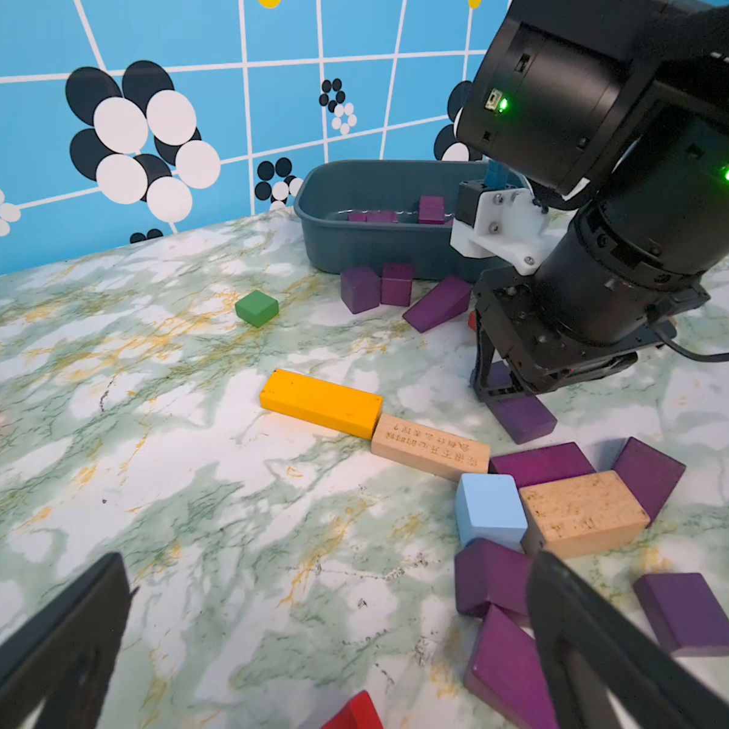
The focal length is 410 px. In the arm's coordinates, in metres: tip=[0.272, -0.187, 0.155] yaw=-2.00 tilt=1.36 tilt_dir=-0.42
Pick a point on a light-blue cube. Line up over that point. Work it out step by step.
Light-blue cube: pixel (489, 508)
Spot straight below the gripper: (332, 725)
Gap right in the picture ≈ 0.090 m
Gap up in the picture ≈ 0.080 m
Picture right, in the arm's axes = (cos(yaw), sin(yaw)) = (cos(-2.00), sin(-2.00)) = (-0.416, -0.909)
Picture up, in the arm's axes = (-sin(yaw), cos(yaw)) = (0.909, -0.416)
Move = gap right × picture right + gap up × picture up = 0.090 × (-0.416, -0.909) + 0.080 × (0.909, -0.416) = (0.035, -0.115) m
Goal = tip + move = (0.272, -0.187) + (0.035, -0.115) = (0.307, -0.302) m
Length of the move = √(0.035² + (-0.115)²) = 0.120 m
Already lined up (within 0.02 m)? 0.120 ≥ 0.02, so no
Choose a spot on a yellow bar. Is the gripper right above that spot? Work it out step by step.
Yellow bar: pixel (321, 404)
Spot straight below the gripper: (332, 725)
Gap right in the picture ≈ -0.003 m
Gap up in the picture ≈ 0.167 m
Picture right, in the arm's axes = (cos(yaw), sin(yaw)) = (cos(-2.00), sin(-2.00)) = (-0.416, -0.909)
Picture up, in the arm's axes = (-sin(yaw), cos(yaw)) = (0.909, -0.416)
Move = gap right × picture right + gap up × picture up = -0.003 × (-0.416, -0.909) + 0.167 × (0.909, -0.416) = (0.153, -0.067) m
Goal = tip + move = (0.272, -0.187) + (0.153, -0.067) = (0.425, -0.254) m
Length of the move = √(0.153² + (-0.067)²) = 0.167 m
Lined up (within 0.02 m)? 0.167 ≥ 0.02, so no
